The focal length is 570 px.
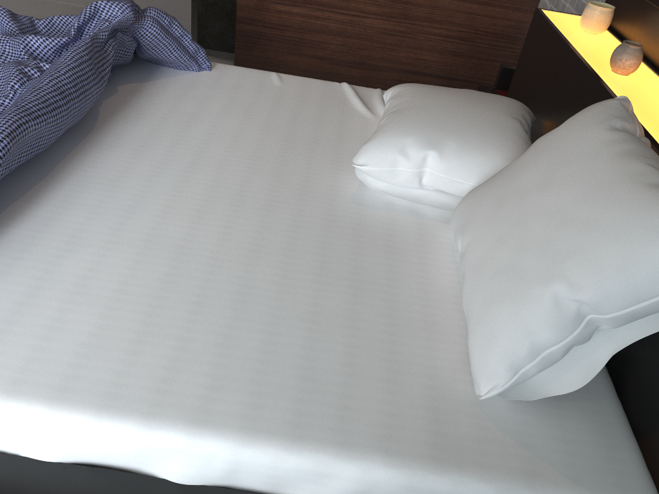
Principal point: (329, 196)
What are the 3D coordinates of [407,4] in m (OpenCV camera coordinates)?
(0.39, -0.98, 2.89)

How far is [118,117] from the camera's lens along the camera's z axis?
158cm

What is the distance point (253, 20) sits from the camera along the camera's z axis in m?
2.99

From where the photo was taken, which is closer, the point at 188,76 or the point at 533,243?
the point at 533,243

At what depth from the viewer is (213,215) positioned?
1.27 metres

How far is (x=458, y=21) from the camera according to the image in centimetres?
291

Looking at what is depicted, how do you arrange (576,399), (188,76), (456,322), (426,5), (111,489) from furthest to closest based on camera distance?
(426,5), (188,76), (456,322), (576,399), (111,489)

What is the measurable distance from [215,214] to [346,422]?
22.6 inches

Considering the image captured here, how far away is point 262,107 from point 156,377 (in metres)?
1.03

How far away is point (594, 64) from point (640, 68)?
0.44 ft

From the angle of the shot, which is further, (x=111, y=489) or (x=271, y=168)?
(x=271, y=168)

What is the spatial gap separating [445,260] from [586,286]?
16.7 inches

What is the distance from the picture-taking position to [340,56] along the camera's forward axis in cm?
306

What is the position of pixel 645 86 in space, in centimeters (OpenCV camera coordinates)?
(77, -27, 138)

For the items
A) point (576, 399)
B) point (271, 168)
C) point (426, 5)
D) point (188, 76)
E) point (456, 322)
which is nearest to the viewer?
point (576, 399)

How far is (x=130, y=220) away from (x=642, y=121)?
1.09 metres

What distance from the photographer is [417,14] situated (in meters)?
2.91

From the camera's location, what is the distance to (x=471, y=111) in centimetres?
148

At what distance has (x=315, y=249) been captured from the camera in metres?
1.21

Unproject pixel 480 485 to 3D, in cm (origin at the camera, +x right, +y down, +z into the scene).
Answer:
(22, 42, 82)

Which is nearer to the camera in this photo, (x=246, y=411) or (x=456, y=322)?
(x=246, y=411)

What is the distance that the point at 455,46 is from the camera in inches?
117

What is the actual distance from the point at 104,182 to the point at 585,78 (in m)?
1.21
